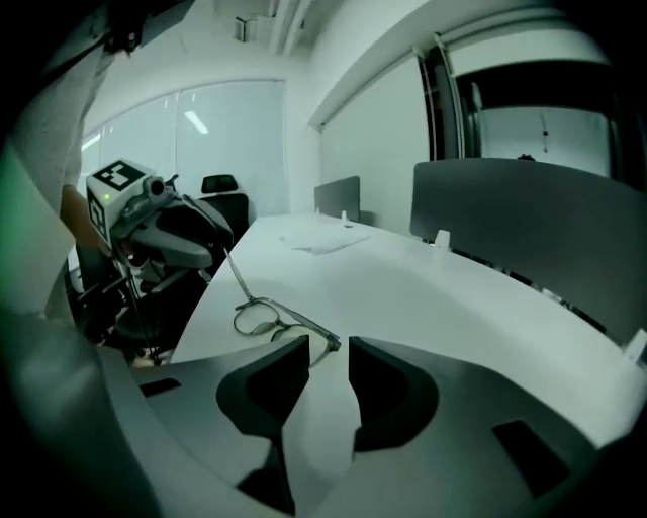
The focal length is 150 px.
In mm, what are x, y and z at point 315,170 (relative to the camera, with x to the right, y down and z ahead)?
(-115, -1066, 1664)

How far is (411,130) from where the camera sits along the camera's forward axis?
559 millimetres

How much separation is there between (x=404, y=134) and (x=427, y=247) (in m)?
0.648

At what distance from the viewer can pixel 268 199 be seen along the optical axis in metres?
1.605

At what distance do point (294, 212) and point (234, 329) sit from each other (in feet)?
5.748

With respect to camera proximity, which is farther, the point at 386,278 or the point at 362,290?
the point at 386,278

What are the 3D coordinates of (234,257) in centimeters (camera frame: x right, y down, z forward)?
(-24.9, -0.7, 38.0)

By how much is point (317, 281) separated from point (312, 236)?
30.9 centimetres

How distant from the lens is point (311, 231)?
0.627m

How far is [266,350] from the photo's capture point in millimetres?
78

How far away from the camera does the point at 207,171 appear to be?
1239 mm

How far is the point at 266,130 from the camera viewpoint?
4.295 feet

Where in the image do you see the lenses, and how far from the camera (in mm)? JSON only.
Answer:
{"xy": [266, 320], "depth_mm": 175}

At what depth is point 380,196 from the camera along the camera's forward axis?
89.4 cm

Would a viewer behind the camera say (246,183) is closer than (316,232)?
No

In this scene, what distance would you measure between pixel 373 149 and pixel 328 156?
2.565 feet

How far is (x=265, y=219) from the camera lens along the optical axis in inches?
49.10

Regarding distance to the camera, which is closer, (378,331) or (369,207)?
(378,331)
